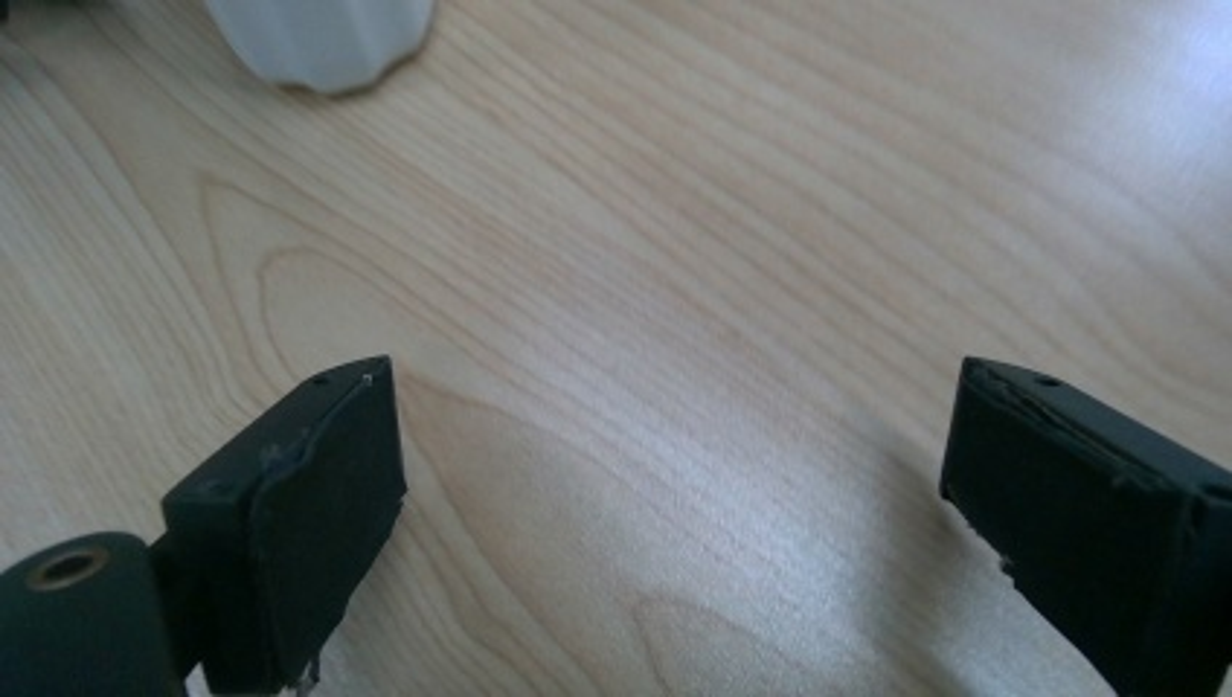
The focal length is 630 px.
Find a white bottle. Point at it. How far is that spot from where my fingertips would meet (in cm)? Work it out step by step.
Where the fingertips would meet: pixel (664, 396), depth ~ 11.2 cm
White bottle: pixel (323, 45), depth ~ 13.8 cm
Ahead = object depth - fingertip depth = 13.8 - 11.2 = 2.6 cm
Right of the fingertips ~ -7.3 cm
Down from the fingertips ~ -7.6 cm
Distance = sqrt(ahead**2 + right**2 + down**2) = sqrt(2.6**2 + (-7.3)**2 + (-7.6)**2) = 10.9 cm
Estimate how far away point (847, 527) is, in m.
0.102
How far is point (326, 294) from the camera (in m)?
0.123
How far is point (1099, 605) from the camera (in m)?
0.066
